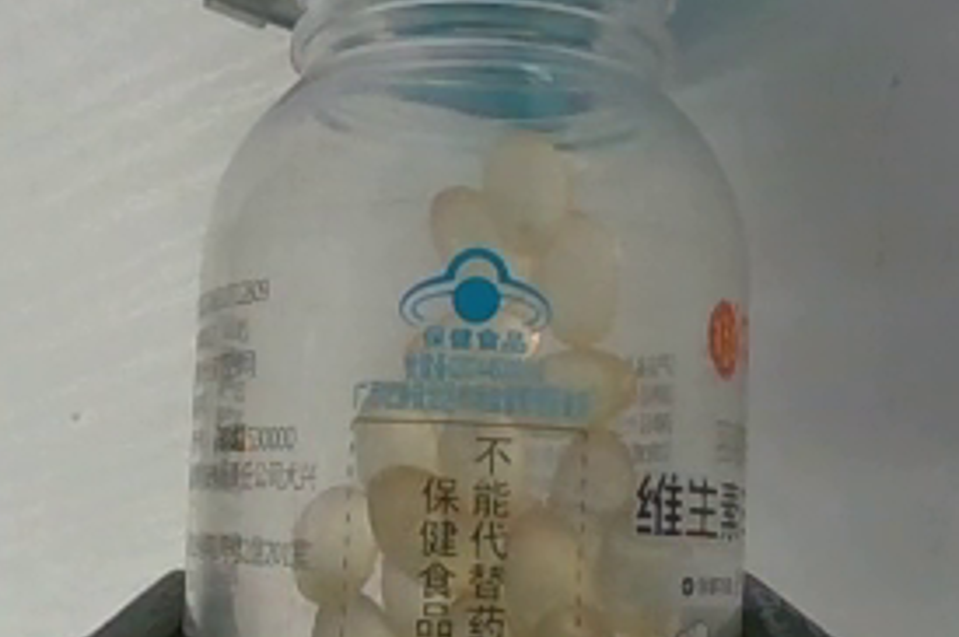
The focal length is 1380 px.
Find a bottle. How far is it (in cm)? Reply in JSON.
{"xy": [467, 596], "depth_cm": 10.4}
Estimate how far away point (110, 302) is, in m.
0.196
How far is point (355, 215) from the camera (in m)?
0.110
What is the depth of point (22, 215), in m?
0.195
